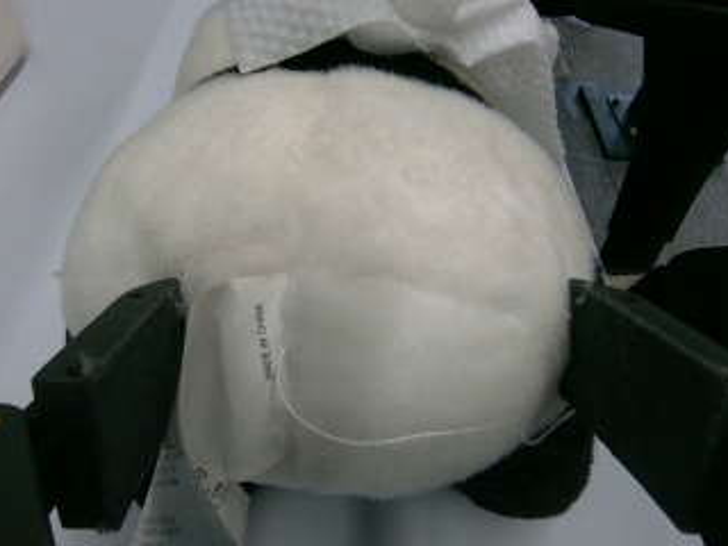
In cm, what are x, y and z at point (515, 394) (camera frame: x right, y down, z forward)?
(2.7, 2.2, 9.1)

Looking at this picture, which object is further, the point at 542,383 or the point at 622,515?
the point at 622,515

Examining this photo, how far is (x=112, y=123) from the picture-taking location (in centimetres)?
28.6

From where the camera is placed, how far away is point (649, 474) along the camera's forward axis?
0.079m

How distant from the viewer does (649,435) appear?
7.8 centimetres

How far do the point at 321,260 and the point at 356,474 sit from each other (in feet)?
0.123

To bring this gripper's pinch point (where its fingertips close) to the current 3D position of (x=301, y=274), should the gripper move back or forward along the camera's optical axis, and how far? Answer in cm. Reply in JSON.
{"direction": "back", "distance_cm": 2.8}

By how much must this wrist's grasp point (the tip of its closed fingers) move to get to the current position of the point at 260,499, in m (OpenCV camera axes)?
(-0.041, 0.078, 0.069)

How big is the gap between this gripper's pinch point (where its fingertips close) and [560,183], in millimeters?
56

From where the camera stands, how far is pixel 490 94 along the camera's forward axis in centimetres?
15.4

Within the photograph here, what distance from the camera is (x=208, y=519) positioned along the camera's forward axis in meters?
0.088

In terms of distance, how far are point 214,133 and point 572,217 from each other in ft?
0.279

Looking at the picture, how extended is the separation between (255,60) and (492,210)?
0.077m

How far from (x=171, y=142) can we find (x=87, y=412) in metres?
0.060

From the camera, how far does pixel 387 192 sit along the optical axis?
0.319 ft

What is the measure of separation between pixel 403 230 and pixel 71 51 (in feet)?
1.122

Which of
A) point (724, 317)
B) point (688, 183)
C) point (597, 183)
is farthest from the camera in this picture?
point (597, 183)

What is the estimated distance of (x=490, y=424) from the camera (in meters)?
0.089

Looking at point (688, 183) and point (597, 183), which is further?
point (597, 183)

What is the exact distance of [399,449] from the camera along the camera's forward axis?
0.084 m

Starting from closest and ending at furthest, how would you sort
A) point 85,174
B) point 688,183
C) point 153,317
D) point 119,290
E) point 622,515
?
1. point 153,317
2. point 119,290
3. point 622,515
4. point 85,174
5. point 688,183

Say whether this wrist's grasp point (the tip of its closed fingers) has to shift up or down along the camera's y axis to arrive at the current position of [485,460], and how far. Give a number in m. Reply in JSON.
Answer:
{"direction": "down", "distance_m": 0.027}

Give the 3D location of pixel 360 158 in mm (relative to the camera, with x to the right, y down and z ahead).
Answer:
(-1, -26, 112)

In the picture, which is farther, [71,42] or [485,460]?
[71,42]

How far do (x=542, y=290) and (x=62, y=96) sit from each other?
0.320 metres

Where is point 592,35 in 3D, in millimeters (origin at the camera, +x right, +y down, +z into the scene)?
(699, -731, 1559)

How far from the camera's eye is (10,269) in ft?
0.743
